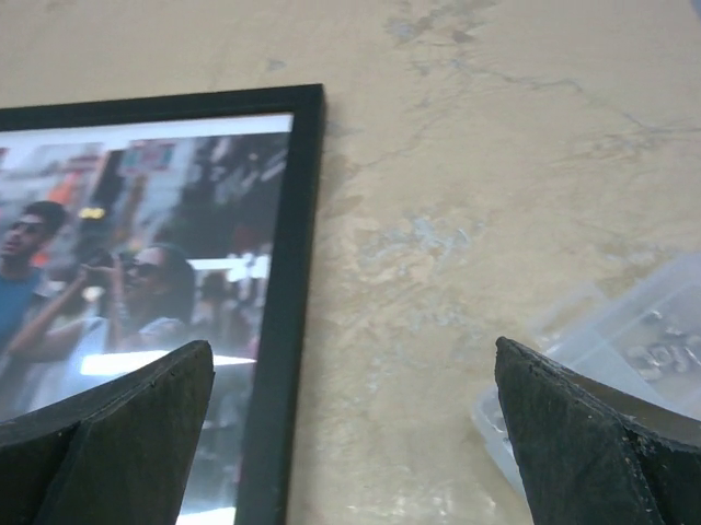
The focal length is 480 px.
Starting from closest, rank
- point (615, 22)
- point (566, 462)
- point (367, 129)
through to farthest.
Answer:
point (566, 462)
point (367, 129)
point (615, 22)

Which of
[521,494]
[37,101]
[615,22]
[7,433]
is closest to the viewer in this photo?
[7,433]

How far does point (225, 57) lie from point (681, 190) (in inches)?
14.15

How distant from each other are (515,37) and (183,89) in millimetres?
272

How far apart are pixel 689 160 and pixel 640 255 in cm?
8.4

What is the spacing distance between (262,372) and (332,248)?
0.090m

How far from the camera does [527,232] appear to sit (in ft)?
0.936

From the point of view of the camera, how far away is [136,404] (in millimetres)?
97

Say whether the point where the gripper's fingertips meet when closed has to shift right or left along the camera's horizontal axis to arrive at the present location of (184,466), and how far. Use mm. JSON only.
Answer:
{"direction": "left", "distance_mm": 44}

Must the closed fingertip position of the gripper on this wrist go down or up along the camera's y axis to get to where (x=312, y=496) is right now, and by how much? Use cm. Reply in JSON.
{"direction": "down", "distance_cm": 8.4}

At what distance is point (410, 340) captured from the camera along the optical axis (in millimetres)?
260

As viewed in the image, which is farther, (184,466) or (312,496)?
(312,496)

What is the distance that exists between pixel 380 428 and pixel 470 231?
0.129 metres

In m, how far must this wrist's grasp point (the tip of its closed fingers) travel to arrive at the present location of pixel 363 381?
0.110

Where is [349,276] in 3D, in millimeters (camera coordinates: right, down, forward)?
(0, 8, 285)

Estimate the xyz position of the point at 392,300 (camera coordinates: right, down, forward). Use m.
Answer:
(0.024, 0.022, 0.274)

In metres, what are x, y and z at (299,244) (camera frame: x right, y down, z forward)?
(-0.030, -0.011, 0.281)

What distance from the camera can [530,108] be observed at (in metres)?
0.336

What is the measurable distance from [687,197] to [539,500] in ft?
0.835

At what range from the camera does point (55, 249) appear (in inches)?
12.42

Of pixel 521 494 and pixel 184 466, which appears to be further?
pixel 521 494

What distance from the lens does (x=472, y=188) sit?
1.007 feet

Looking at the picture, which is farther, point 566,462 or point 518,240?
point 518,240

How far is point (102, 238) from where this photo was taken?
314mm

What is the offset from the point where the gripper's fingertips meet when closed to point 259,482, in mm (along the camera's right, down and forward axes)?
(-43, 75, 72)

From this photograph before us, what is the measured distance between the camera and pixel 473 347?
0.254 metres

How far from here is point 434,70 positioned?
14.47 inches
